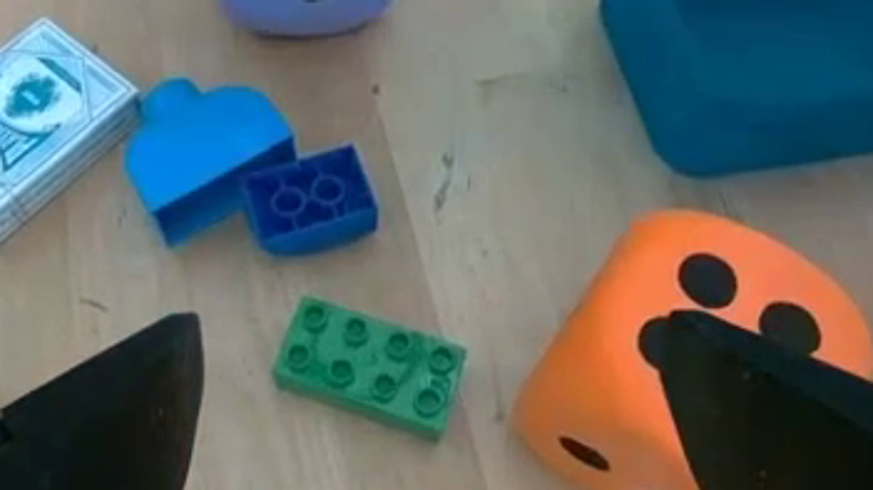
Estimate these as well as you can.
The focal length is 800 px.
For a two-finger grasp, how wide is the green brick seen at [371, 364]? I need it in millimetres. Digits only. 33
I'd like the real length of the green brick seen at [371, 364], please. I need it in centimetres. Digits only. 6.4
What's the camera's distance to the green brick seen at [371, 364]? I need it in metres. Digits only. 0.285
